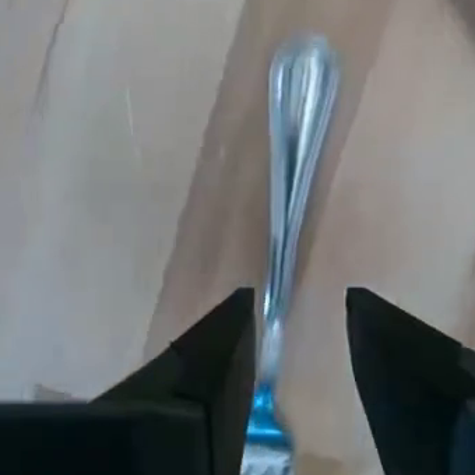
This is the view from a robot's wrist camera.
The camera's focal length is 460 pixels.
> Give me the fingertip distance to the thin glossy steel utensil seen at (294,189).
a) 2 inches b) 1 inch
a) 2 inches
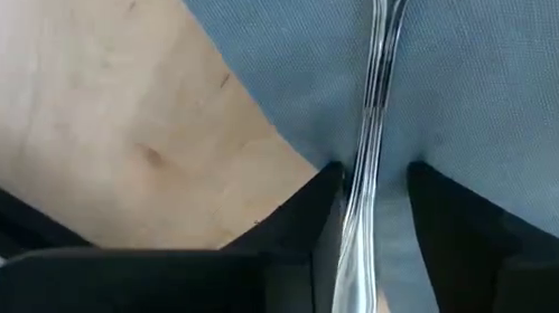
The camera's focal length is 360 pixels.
> Give me the fingertip distance to the napkin seen at (553,78).
a) 24 inches b) 2 inches c) 11 inches d) 5 inches
b) 2 inches
